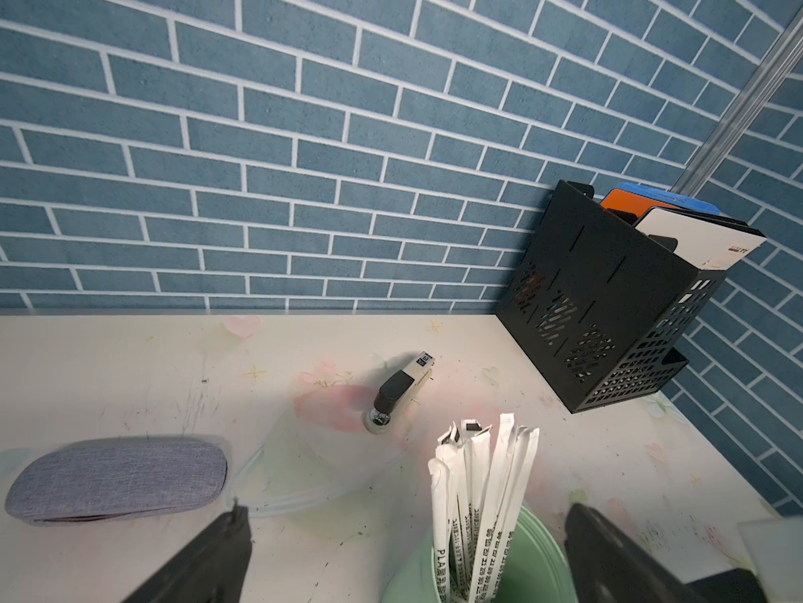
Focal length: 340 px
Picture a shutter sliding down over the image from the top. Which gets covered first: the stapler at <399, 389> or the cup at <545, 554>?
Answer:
The stapler
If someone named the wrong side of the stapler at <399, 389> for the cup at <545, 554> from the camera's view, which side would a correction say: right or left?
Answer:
Right
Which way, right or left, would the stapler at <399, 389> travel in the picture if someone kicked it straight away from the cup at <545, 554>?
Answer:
Left
